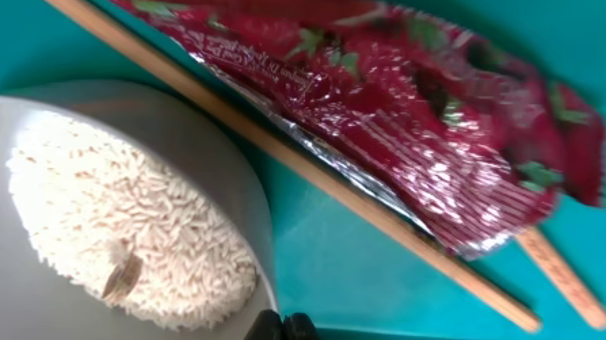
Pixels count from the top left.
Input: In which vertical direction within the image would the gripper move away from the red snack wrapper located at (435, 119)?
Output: down
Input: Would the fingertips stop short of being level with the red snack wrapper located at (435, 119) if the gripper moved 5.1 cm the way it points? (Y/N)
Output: N
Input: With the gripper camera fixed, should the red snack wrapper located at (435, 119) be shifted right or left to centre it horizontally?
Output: left
